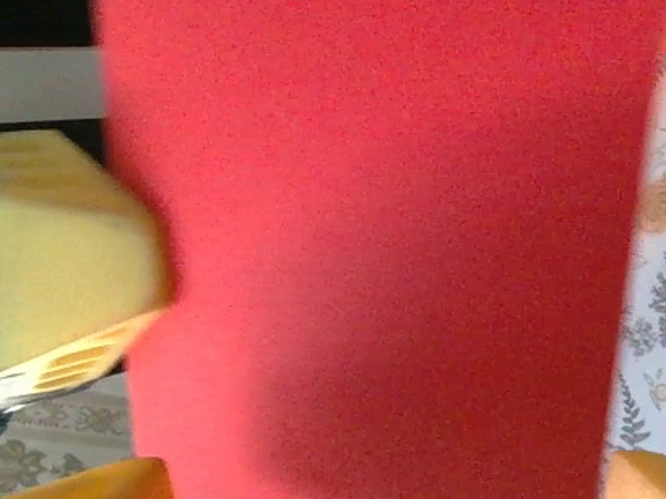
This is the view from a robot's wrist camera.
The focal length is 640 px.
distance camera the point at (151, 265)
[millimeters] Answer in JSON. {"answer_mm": 104}
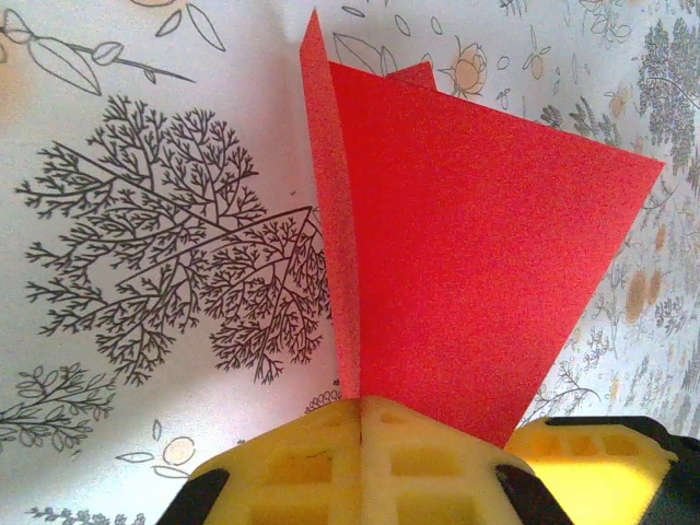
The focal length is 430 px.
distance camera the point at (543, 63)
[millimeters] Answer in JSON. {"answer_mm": 179}
